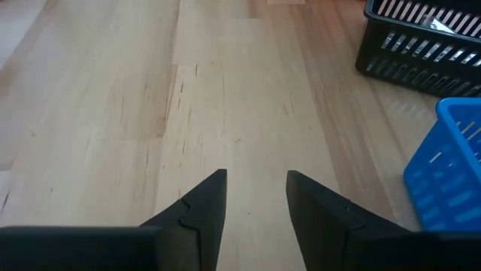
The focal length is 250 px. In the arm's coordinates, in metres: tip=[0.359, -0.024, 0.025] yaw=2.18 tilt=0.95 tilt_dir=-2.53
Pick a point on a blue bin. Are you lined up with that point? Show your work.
Blue bin: at (443, 168)
Spot straight below the gripper: (256, 206)
Offset right in the image ≈ 0.082 m
Offset up in the image ≈ 0.004 m
Image right, in the arm's axes = (cos(yaw), sin(yaw)) = (cos(2.18), sin(2.18)) = (-0.572, 0.820)
Image up, in the arm's axes = (-sin(yaw), cos(yaw)) = (-0.820, -0.572)
Move = offset right × image right + offset up × image up = 0.082 × (-0.572, 0.820) + 0.004 × (-0.820, -0.572) = (-0.050, 0.065) m
Target = tip + move = (0.359, -0.024) + (-0.050, 0.065) = (0.309, 0.041) m
Length of the move = √((-0.050)² + 0.065²) = 0.082 m
Lined up (within 0.02 m)? 0.082 ≥ 0.02, so no
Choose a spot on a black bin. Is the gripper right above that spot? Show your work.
Black bin: at (425, 59)
Spot straight below the gripper: (256, 206)
Offset right in the image ≈ 0.115 m
Offset up in the image ≈ 0.092 m
Image right, in the arm's axes = (cos(yaw), sin(yaw)) = (cos(2.18), sin(2.18)) = (-0.572, 0.820)
Image up, in the arm's axes = (-sin(yaw), cos(yaw)) = (-0.820, -0.572)
Move = offset right × image right + offset up × image up = 0.115 × (-0.572, 0.820) + 0.092 × (-0.820, -0.572) = (-0.141, 0.042) m
Target = tip + move = (0.359, -0.024) + (-0.141, 0.042) = (0.218, 0.018) m
Length of the move = √((-0.141)² + 0.042²) = 0.147 m
Lined up (within 0.02 m)? 0.147 ≥ 0.02, so no
